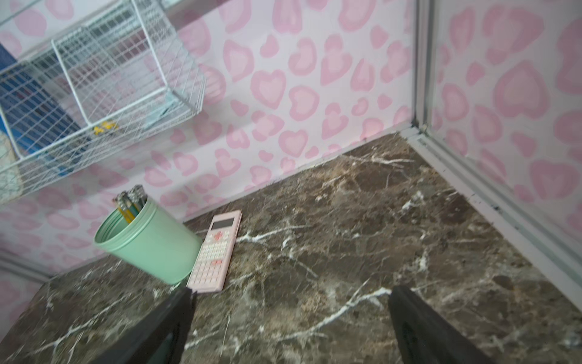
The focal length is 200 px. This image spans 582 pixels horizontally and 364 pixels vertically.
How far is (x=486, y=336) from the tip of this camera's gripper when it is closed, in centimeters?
25.8

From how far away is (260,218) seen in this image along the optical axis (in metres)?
0.451

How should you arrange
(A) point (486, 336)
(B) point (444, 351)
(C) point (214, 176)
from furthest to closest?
(C) point (214, 176) → (A) point (486, 336) → (B) point (444, 351)

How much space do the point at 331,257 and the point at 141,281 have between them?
0.444 meters

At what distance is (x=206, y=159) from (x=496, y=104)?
21.91 inches

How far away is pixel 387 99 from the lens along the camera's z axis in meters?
0.458

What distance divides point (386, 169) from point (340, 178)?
3.55 inches

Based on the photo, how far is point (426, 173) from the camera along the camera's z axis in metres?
0.361

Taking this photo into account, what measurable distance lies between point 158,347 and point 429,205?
37.0 centimetres

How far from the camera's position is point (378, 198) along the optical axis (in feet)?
1.209

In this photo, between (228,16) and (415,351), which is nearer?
(415,351)

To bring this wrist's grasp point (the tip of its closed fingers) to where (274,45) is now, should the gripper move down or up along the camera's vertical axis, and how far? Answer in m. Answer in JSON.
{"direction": "up", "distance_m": 0.287}

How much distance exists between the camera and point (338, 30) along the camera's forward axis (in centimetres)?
37.3

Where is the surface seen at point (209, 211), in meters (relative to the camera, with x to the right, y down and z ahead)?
(-0.208, 0.072, 0.538)

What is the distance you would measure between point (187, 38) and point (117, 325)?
537mm

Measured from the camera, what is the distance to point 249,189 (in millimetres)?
562

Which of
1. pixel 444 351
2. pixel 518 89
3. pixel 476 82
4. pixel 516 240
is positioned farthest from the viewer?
pixel 476 82

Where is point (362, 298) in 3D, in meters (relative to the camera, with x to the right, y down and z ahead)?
(0.100, 0.148, 0.278)

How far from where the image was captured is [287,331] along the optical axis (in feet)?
0.942

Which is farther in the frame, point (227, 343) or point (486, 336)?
point (227, 343)

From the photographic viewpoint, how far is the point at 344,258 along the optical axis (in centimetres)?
32.2

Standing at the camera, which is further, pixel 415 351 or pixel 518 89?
pixel 518 89

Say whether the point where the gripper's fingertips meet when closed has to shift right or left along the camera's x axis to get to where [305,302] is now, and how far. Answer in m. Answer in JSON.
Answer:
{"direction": "right", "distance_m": 0.025}

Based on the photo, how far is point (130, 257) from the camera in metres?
0.361

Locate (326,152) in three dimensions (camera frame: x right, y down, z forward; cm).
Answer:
(9.6, -7.3, 52.3)

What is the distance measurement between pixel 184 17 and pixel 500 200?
57.5 centimetres

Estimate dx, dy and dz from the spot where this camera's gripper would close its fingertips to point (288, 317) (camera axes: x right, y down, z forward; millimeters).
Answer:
(-2, 134, 204)
